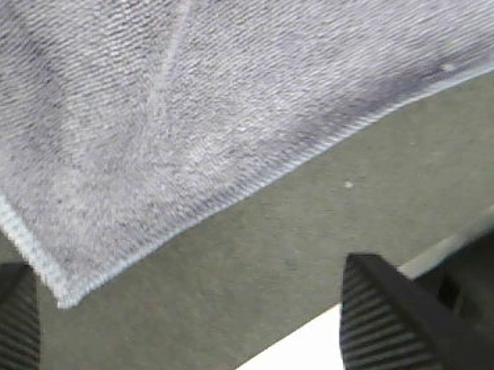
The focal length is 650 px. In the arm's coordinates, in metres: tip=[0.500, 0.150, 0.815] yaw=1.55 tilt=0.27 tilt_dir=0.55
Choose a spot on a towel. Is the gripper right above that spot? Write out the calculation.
Towel: pixel (126, 33)
Where the gripper would land: (142, 103)
Error right in the picture ≈ -0.004 m
Error up in the picture ≈ 0.021 m
Picture right, in the arm's axes = (cos(yaw), sin(yaw)) = (cos(1.55), sin(1.55)) = (0.021, 1.000)
Picture up, in the arm's axes = (-sin(yaw), cos(yaw)) = (-1.000, 0.021)
Move = error right × picture right + error up × picture up = -0.004 × (0.021, 1.000) + 0.021 × (-1.000, 0.021) = (-0.021, -0.004) m
Goal = tip + move = (0.500, 0.150) + (-0.021, -0.004) = (0.479, 0.146) m
Distance to move = √((-0.021)² + (-0.004)²) = 0.021 m
Lined up (within 0.02 m)? 0.021 ≥ 0.02, so no
